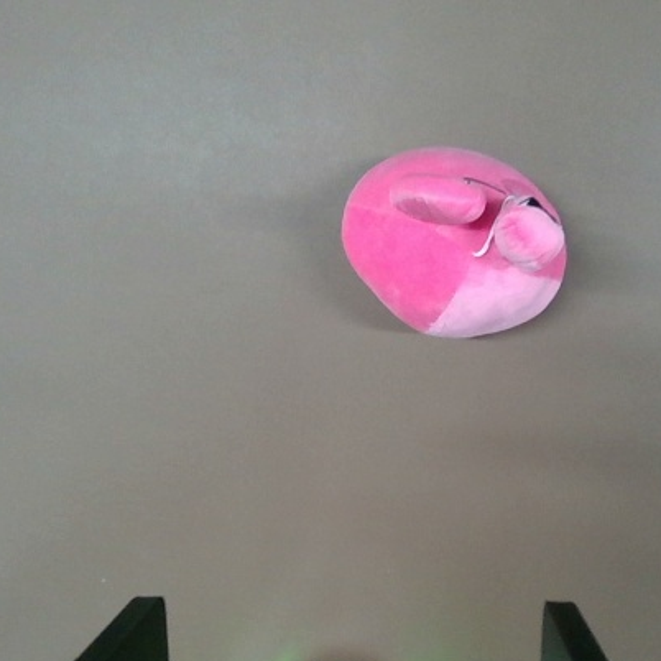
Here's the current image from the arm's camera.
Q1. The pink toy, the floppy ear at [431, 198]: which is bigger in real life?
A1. the pink toy

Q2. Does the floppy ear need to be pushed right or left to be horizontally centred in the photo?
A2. left

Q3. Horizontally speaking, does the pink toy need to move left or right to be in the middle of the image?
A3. left

